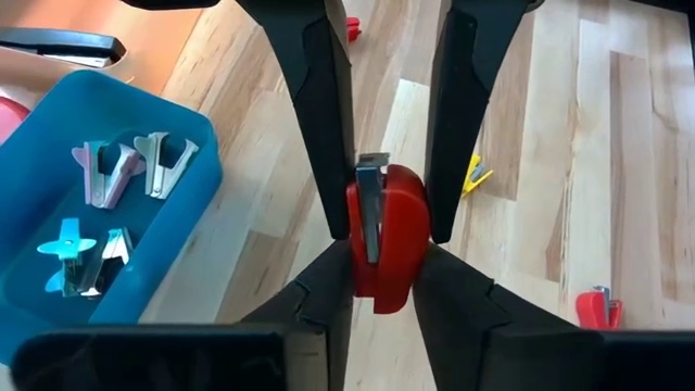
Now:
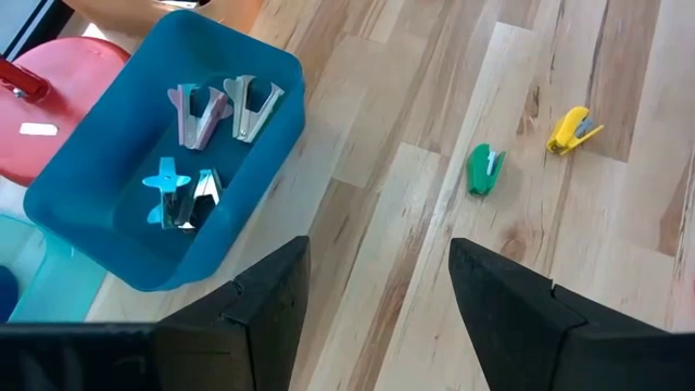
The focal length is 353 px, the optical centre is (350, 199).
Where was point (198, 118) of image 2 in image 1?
[107, 176]
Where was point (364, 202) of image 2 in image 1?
[283, 252]
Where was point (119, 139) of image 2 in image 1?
[12, 202]
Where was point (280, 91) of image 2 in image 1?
[195, 147]
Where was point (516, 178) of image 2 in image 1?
hidden
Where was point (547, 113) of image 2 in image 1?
hidden
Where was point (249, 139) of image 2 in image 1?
[163, 196]
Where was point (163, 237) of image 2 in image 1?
[61, 306]
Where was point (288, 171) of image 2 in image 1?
[205, 225]
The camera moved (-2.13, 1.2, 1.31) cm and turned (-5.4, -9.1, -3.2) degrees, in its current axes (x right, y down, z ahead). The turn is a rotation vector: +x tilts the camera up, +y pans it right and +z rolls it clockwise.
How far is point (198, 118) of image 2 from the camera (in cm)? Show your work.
In image 1: (107, 176)
Lens distortion: small
With the camera's turn undone = (107, 176) rotated by (5.4, 9.1, 3.2) degrees = (182, 135)
Disparity in y = 135 - 118 = 17 px
Pixels from centre = 135 - 199 = -64 px
Depth = (focal length × move down - pixels from centre × move ahead) / disparity = (353 × 1.2 - (-64) × 1.31) / 17 = (423.6 - (-83.84)) / 17 = 507.44 / 17 = 29.8 cm
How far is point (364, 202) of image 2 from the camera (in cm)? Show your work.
In image 1: (283, 252)
Lens distortion: small
With the camera's turn undone = (283, 252) rotated by (5.4, 9.1, 3.2) degrees = (338, 216)
Disparity in x = 338 - 364 = -26 px
Pixels from centre = 338 - 350 = -12 px
Depth = (focal length × move right - pixels from centre × move ahead) / disparity = (353 × (-2.13) - (-12) × 1.31) / (-26) = (-751.89 - (-15.72)) / (-26) = -736.17 / (-26) = 28.3 cm
